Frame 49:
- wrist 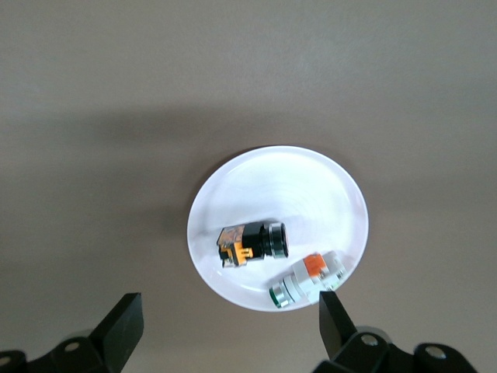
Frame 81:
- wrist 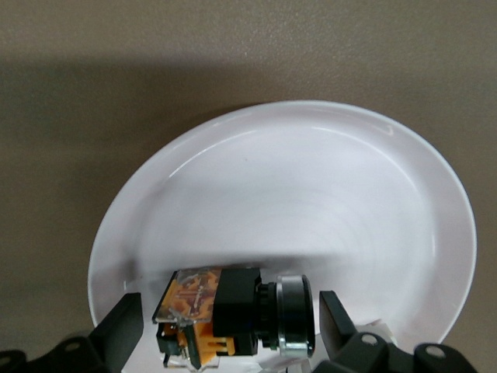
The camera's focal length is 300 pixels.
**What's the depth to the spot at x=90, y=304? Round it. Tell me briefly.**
Roughly 5 inches from the viewpoint.

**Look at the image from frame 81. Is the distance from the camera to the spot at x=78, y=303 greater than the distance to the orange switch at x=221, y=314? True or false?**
true

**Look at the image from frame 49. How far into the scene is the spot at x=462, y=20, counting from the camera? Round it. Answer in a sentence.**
That's 11 inches.

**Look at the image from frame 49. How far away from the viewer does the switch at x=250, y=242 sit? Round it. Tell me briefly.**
11 inches, roughly.

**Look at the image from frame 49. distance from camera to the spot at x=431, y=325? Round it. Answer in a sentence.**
I'd say 15 inches.

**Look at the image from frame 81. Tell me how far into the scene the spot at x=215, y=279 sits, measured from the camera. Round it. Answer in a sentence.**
It's 6 inches away.

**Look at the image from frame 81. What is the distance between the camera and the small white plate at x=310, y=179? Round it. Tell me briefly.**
Maybe 6 inches.

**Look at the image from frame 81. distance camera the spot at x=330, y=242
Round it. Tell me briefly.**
About 6 inches from the camera.

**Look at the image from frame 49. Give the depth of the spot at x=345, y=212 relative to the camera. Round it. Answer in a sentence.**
The depth is 12 inches.

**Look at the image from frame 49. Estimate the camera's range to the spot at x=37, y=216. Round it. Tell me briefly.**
Roughly 12 inches from the viewpoint.

